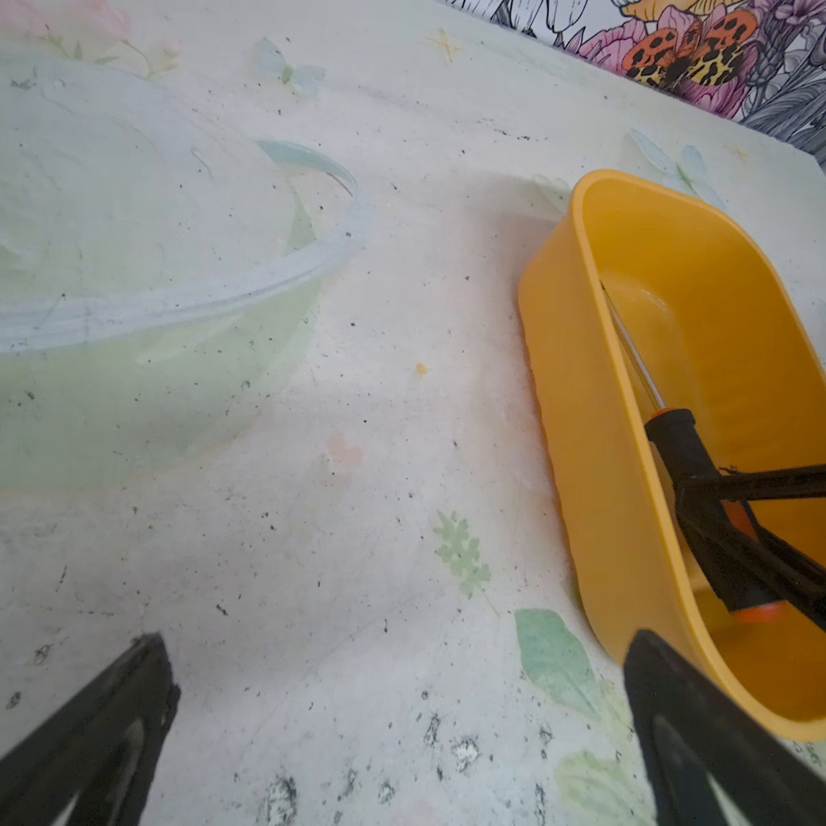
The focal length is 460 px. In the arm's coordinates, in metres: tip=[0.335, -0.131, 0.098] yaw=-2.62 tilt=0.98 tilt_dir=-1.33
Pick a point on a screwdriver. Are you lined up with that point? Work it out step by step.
Screwdriver: at (745, 595)
Going straight down, the gripper lands at: (305, 659)
Offset right in the picture ≈ 0.188 m
Offset up in the picture ≈ 0.021 m
Picture right, in the arm's axes = (cos(yaw), sin(yaw)) = (cos(-2.62), sin(-2.62)) = (-0.867, -0.498)
Picture up, in the arm's axes = (-sin(yaw), cos(yaw)) = (0.498, -0.867)
Move = offset right * picture right + offset up * picture up = 0.188 * (-0.867, -0.498) + 0.021 * (0.498, -0.867) = (-0.153, -0.112) m
Goal = tip + move = (0.335, -0.131) + (-0.153, -0.112) = (0.182, -0.243) m
Distance to move = sqrt((-0.153)^2 + (-0.112)^2) = 0.190 m
Lined up (within 0.02 m)? 0.190 >= 0.02, so no
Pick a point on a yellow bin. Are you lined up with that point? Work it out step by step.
Yellow bin: at (690, 279)
Going straight down, the gripper lands at: (305, 659)
Offset right in the picture ≈ 0.233 m
Offset up in the picture ≈ 0.206 m
Picture right, in the arm's axes = (cos(yaw), sin(yaw)) = (cos(-2.62), sin(-2.62)) = (-0.867, -0.498)
Picture up, in the arm's axes = (-sin(yaw), cos(yaw)) = (0.498, -0.867)
Move = offset right * picture right + offset up * picture up = 0.233 * (-0.867, -0.498) + 0.206 * (0.498, -0.867) = (-0.099, -0.295) m
Goal = tip + move = (0.335, -0.131) + (-0.099, -0.295) = (0.236, -0.426) m
Distance to move = sqrt((-0.099)^2 + (-0.295)^2) = 0.311 m
Lined up (within 0.02 m)? 0.311 >= 0.02, so no
